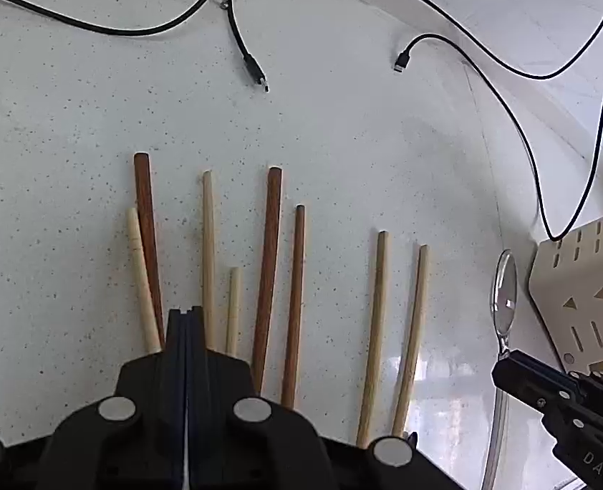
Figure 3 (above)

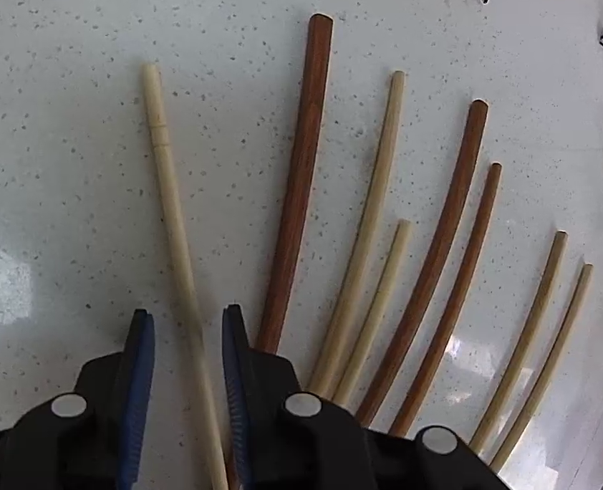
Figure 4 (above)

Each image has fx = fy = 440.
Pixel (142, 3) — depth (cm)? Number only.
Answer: 11.9
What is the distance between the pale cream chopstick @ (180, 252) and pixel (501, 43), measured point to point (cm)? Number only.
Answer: 18.7
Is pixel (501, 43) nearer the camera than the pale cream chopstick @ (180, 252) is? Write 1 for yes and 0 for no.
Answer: 0
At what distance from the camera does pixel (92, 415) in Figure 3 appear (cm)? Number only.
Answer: 6.9
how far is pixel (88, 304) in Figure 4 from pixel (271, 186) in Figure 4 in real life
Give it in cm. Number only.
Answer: 6.8
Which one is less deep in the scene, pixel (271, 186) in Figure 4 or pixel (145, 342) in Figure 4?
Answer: pixel (145, 342) in Figure 4
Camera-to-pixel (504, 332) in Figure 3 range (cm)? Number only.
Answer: 24.3
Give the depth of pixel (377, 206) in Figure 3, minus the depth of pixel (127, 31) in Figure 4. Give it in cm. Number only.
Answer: 19.3
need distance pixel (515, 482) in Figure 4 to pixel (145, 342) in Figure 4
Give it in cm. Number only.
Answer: 24.4
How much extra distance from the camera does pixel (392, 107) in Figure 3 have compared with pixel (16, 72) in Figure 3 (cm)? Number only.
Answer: 16.1
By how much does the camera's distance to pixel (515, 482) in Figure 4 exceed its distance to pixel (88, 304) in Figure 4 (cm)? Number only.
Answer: 10.2
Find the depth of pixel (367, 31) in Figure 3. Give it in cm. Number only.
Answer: 37.9
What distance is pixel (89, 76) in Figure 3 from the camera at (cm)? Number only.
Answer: 22.0
